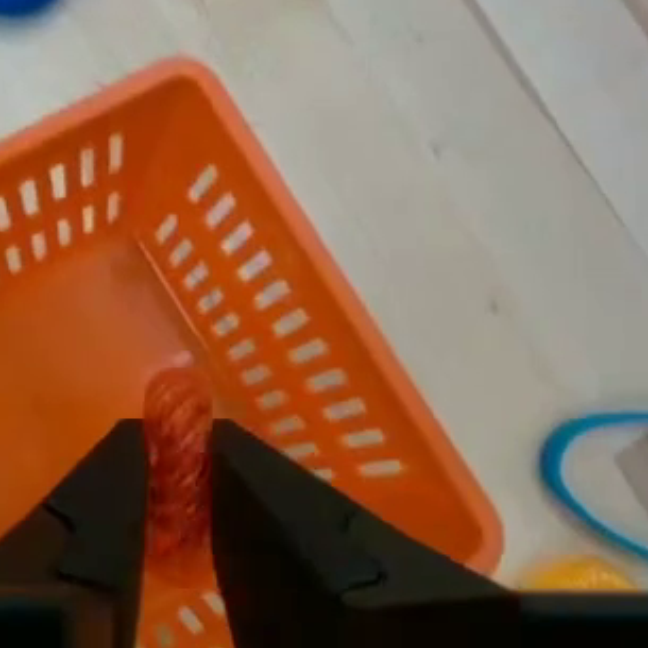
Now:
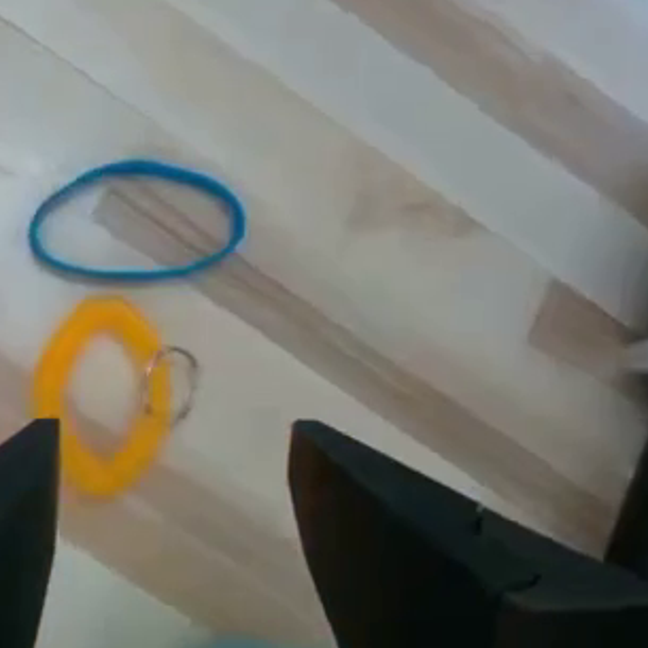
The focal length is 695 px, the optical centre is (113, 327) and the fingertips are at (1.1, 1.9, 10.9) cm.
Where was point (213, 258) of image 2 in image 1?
out of view
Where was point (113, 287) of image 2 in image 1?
[611, 552]
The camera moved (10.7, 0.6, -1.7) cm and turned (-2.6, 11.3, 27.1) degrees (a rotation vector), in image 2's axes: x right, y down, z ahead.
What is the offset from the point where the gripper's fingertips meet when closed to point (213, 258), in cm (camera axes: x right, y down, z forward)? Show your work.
Match in image 1: out of view, so can't triangulate
Depth by eye ≈ 23.4 cm
Right of the camera = (x - centre x) × depth / focal length = (213 - 113) × 23.4 / 695 = 3.4 cm
Down from the camera = (y - centre y) × depth / focal length = (258 - 327) × 23.4 / 695 = -2.3 cm
Offset = (right, down, depth) - fingertips = (3.4, -2.3, 23.4) - (1.1, 1.9, 10.9) = (2.3, -4.2, 12.5) cm
Between the fingers? no
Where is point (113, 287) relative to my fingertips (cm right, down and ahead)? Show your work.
Match in image 1: (611, 552)
Lens distortion: small
Without the rotation = (611, 552) rotated by (2.6, -11.3, -27.1) degrees = (462, 304)
Parallax in x = 462 - 113 = 349 px
Pixels from centre = 462 - 113 = 349 px
Depth = (focal length × move right - pixels from centre × move ahead) / parallax = (695 × 10.7 - 349 × (-1.7)) / 349 = (7436.5 - (-593.3)) / 349 = 8029.8 / 349 = 23.0 cm
Right of the camera = (x - centre x) × depth / focal length = (113 - 113) × 23.0 / 695 = 0.0 cm
Down from the camera = (y - centre y) × depth / focal length = (287 - 327) × 23.0 / 695 = -1.3 cm
Offset = (right, down, depth) - fingertips = (0.0, -1.3, 23.0) - (1.1, 1.9, 10.9) = (-1.1, -3.2, 12.1) cm
Between the fingers? no
